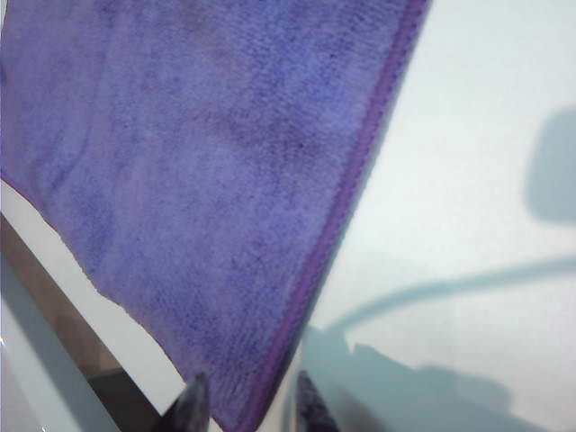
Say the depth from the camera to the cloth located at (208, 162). Depth: 14.9 centimetres.
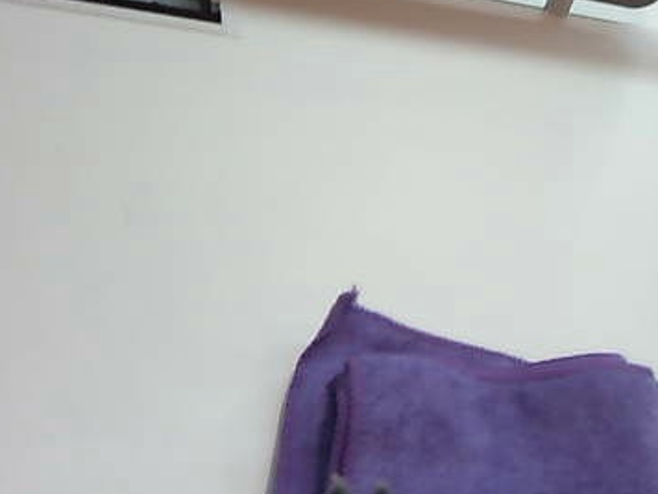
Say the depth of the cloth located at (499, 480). Depth: 30.9 centimetres.
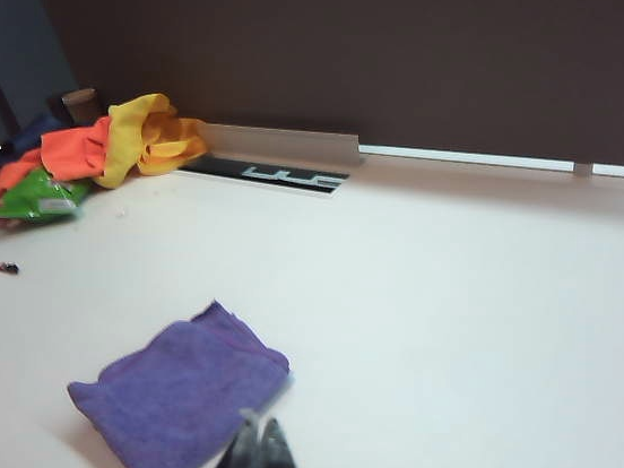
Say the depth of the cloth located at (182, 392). Depth: 47.7 centimetres.
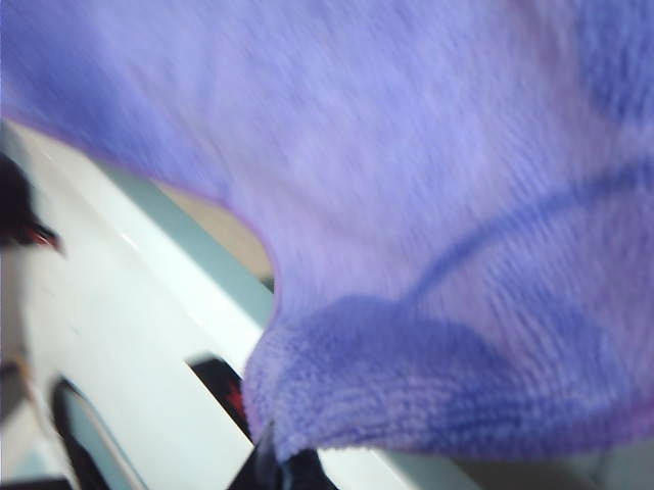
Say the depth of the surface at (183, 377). Depth: 24.8 centimetres.
